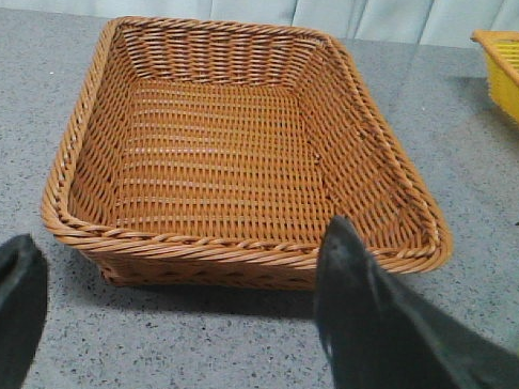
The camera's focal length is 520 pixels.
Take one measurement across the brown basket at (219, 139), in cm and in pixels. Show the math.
Actual size ≈ 24.4 cm
Edges: (59, 149), (406, 157)
Size in the image = √((406 - 59)² + (157 - 149)²) = 347 px
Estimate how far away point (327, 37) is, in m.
0.55
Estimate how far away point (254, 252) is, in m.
0.29
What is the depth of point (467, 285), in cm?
37.4
